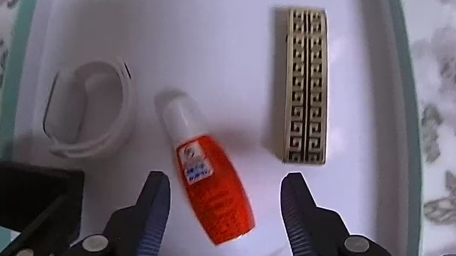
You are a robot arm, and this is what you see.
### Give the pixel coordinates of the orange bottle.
(214,195)

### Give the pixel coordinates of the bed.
not in frame

